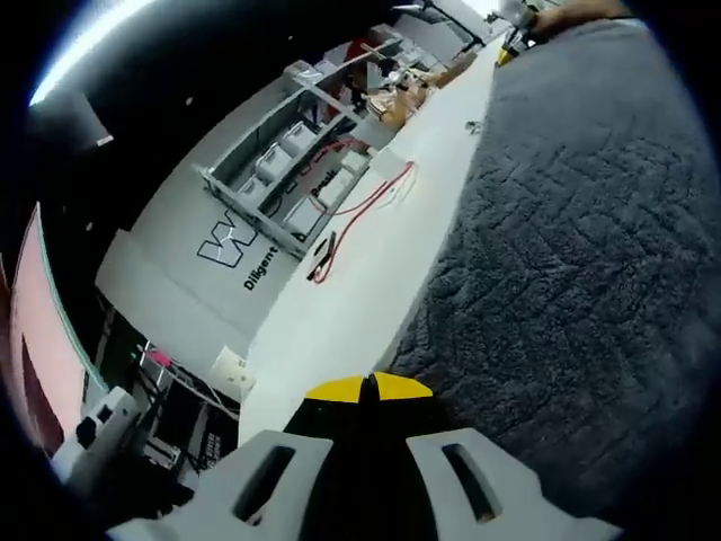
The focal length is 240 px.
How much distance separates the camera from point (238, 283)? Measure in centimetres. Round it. About 210 cm.
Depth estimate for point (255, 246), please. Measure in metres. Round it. 2.18 m or so.
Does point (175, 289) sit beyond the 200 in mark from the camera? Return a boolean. False
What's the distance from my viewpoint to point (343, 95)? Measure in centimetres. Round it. 209 cm from the camera.
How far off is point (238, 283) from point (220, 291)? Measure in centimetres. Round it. It comes to 21 cm.
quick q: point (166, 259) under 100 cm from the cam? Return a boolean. False
